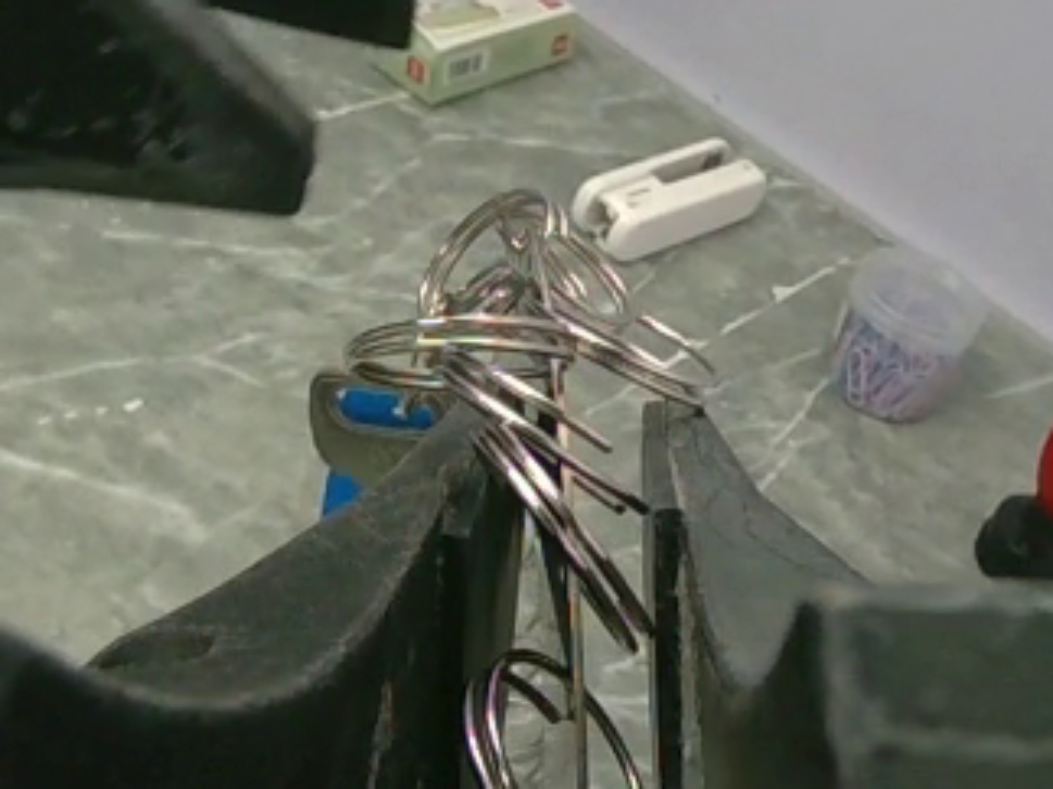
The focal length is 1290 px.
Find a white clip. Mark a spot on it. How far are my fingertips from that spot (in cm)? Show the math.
Where the fingertips would meet: at (610, 403), depth ≈ 14.9 cm
White clip: at (653, 203), depth ≈ 61.6 cm
Forward = object depth - fingertip depth = 61.6 - 14.9 = 46.7 cm
Right of the fingertips ≈ 1.1 cm
Down from the fingertips ≈ -4.3 cm
Total distance = √(forward² + right² + down²) = √(46.7² + 1.1² + (-4.3)²) = 46.9 cm
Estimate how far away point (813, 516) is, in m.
0.519
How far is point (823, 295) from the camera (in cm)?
63.9
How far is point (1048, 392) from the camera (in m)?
0.623
